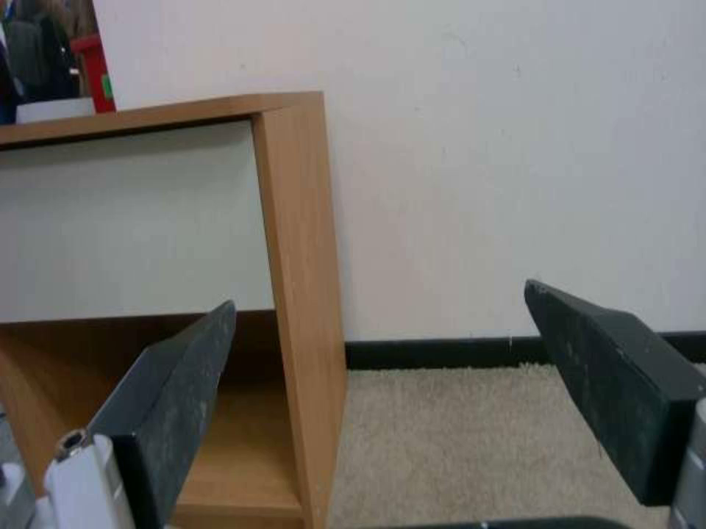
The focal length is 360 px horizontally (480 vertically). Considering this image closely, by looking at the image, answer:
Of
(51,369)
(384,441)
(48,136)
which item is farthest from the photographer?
(384,441)

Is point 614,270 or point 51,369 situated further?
point 614,270

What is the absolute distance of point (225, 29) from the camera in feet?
2.143

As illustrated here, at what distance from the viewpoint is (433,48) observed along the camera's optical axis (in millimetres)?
640

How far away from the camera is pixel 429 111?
2.201ft

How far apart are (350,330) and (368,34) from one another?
45.7cm

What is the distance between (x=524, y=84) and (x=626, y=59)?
0.172 metres

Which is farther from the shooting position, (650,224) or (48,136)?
(650,224)

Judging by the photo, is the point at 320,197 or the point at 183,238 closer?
the point at 183,238

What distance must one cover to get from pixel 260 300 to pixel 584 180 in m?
0.637

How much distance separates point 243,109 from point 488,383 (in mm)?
655

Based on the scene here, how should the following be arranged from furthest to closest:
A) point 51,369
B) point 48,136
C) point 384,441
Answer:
point 384,441, point 51,369, point 48,136

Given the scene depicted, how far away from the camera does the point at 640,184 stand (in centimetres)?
68.1

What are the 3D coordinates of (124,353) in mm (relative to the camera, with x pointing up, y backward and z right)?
(-121, -656, -421)

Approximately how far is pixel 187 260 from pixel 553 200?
25.94 inches

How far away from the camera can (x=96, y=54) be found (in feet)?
2.705

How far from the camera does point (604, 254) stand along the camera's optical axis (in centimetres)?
72.5

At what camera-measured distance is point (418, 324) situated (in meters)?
0.802

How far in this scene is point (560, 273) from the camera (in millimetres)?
744

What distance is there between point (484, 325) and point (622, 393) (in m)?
0.749

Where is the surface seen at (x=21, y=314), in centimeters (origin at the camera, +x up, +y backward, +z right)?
(-4.5, -43.7, -40.8)

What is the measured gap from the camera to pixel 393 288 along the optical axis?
0.779 meters

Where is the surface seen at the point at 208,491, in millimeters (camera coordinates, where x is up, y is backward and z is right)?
(-237, -498, -203)
